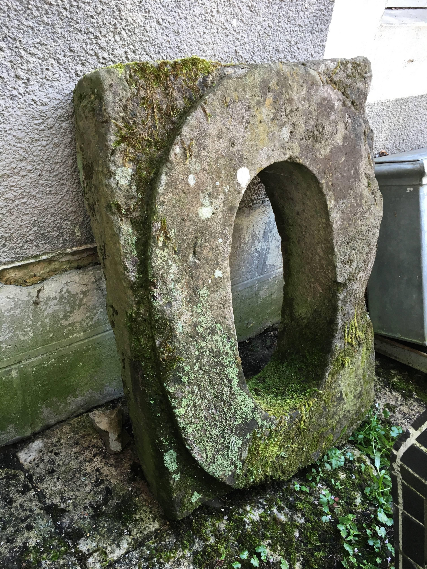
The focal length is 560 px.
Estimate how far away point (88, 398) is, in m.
1.259
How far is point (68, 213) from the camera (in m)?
1.095
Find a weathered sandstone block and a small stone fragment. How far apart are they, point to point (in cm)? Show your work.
Weathered sandstone block: pixel (183, 259), depth ≈ 94.5 cm
Small stone fragment: pixel (110, 429), depth ≈ 117.6 cm
Difference across the image ≈ 38.3 cm
Depth difference = 117.6 − 94.5 = 23.1 cm
Straight-line distance = √(difference across the image² + depth difference²) = √(38.3² + 23.1²) = 44.7 cm
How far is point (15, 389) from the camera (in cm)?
113.7
